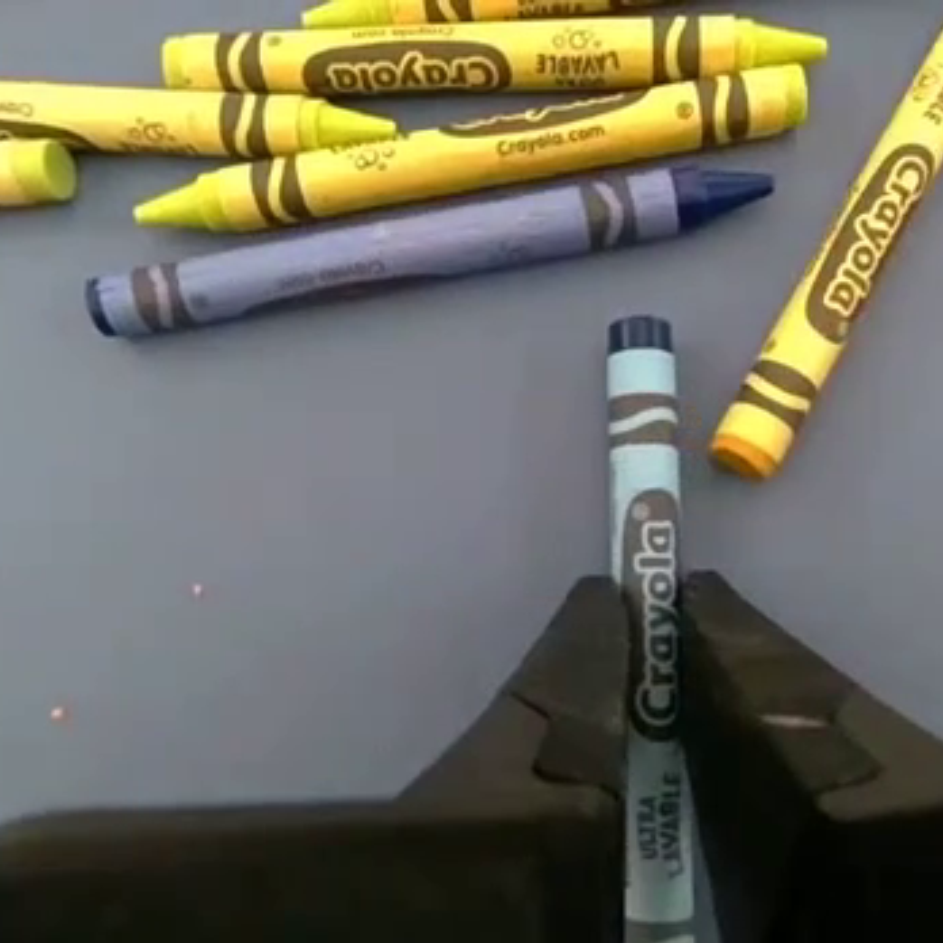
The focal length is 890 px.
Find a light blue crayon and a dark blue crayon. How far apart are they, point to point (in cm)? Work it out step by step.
Light blue crayon: pixel (643, 516), depth ≈ 10.6 cm
Dark blue crayon: pixel (410, 245), depth ≈ 11.4 cm
Difference across the image ≈ 4.5 cm
Depth difference = 11.4 - 10.6 = 0.8 cm
Distance = √(difference across the image² + depth difference²) = √(4.5² + 0.8²) = 4.6 cm
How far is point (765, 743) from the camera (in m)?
0.068
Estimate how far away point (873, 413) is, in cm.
11.2
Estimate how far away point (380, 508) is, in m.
0.114
